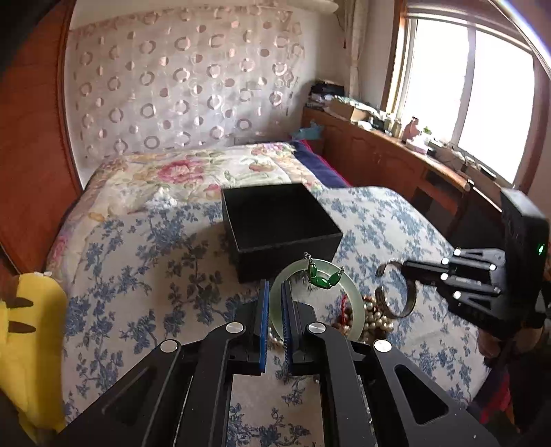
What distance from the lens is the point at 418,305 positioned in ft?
0.777

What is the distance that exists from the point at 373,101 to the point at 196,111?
5.639 feet

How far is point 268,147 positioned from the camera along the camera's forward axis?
1397mm

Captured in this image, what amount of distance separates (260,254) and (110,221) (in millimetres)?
298

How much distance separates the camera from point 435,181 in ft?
3.449

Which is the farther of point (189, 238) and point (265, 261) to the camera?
point (189, 238)

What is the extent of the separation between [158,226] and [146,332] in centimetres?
17.7

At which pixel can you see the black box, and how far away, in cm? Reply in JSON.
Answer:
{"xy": [279, 224], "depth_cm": 33.1}

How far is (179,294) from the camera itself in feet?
0.729

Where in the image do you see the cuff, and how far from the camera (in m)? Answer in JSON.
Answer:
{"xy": [412, 297], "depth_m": 0.180}

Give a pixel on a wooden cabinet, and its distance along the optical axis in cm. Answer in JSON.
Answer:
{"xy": [379, 155], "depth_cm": 137.3}

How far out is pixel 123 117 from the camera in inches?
52.81

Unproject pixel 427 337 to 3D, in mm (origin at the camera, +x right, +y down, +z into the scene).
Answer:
(199, 135, 199)

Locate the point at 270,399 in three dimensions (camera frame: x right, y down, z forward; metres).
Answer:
(-0.004, 0.151, 0.150)

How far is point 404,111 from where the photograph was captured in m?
1.503

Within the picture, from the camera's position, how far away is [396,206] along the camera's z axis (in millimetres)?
430

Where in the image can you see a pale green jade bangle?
(356, 296)

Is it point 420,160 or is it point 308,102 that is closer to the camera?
point 420,160

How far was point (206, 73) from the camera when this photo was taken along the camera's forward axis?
143.5 centimetres

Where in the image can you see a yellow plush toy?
[28, 344]

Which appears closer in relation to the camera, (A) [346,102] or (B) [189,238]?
(B) [189,238]

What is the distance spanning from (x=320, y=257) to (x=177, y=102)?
1.989 meters
